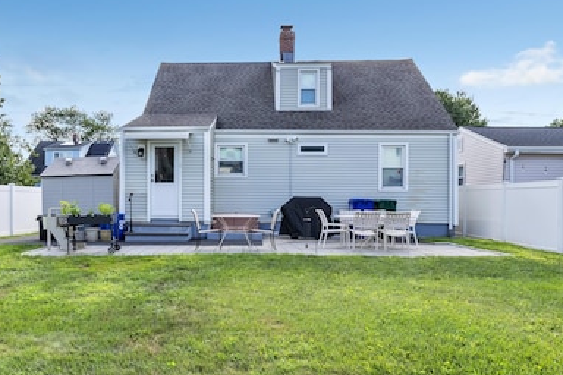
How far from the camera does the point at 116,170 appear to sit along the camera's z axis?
1498 cm

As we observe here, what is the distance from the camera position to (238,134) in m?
14.6

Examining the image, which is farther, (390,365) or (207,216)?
(207,216)

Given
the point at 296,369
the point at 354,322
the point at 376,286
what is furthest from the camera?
the point at 376,286

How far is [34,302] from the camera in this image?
5.68m

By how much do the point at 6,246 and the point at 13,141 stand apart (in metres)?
23.7

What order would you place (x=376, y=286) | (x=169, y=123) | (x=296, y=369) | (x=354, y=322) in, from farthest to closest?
(x=169, y=123), (x=376, y=286), (x=354, y=322), (x=296, y=369)

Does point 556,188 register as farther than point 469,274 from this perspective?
Yes

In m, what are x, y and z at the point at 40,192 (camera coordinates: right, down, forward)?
(-9.08, 0.20, 17.25)

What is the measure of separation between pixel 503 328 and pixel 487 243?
818 cm

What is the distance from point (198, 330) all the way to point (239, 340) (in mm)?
552

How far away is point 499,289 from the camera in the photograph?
637 centimetres

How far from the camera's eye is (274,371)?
11.7ft

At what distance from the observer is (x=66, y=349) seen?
4076 mm

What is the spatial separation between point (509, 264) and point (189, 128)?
8695 millimetres

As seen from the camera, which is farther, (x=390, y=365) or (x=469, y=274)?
(x=469, y=274)

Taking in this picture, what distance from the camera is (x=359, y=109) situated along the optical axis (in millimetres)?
15344

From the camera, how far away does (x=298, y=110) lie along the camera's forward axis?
1536 cm

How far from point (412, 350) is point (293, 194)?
10654 millimetres

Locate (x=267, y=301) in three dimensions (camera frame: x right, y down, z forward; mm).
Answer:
(-175, 1424, 5686)

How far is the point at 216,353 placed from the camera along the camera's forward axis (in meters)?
3.95

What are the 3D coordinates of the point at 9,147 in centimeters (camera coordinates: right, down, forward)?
(-1540, -226, 2603)

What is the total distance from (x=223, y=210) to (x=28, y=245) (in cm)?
549
